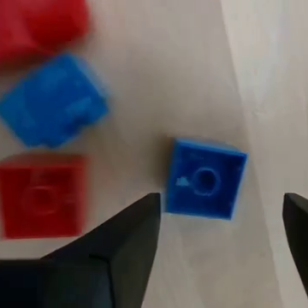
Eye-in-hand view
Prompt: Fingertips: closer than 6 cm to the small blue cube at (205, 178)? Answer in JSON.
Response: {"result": true}

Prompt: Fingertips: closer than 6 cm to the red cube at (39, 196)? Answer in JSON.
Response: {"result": false}

